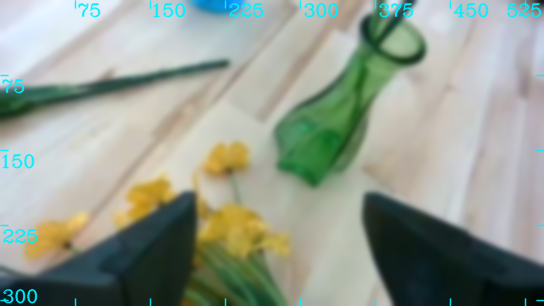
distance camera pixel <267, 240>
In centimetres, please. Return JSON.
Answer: {"answer_cm": 18.6}
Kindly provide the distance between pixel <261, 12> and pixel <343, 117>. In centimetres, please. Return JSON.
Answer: {"answer_cm": 18.5}
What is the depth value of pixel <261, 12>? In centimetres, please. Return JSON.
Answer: {"answer_cm": 34.2}
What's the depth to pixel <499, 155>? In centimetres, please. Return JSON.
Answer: {"answer_cm": 33.2}
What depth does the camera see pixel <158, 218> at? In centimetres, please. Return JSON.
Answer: {"answer_cm": 8.2}
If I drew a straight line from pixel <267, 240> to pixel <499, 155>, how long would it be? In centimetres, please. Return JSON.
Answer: {"answer_cm": 26.8}
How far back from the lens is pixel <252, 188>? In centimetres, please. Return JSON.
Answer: {"answer_cm": 24.9}
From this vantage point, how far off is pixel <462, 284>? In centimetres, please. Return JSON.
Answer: {"answer_cm": 6.6}
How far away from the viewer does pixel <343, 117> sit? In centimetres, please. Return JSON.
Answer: {"answer_cm": 21.4}
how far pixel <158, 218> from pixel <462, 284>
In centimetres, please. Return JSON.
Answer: {"answer_cm": 6.7}
